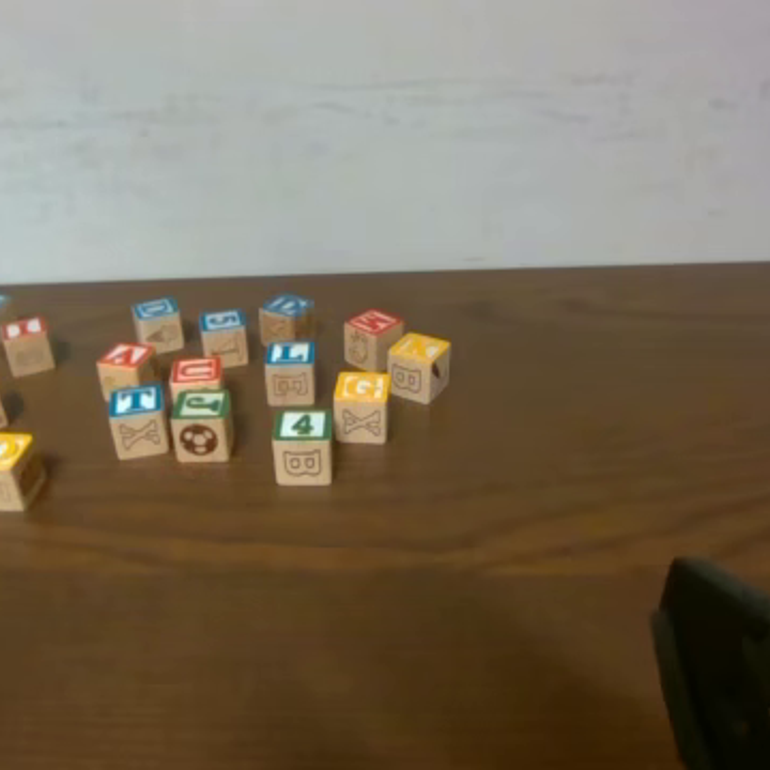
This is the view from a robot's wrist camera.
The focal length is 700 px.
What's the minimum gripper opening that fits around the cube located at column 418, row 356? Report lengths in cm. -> Approx. 3.6 cm
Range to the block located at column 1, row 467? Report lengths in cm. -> Approx. 35.6 cm
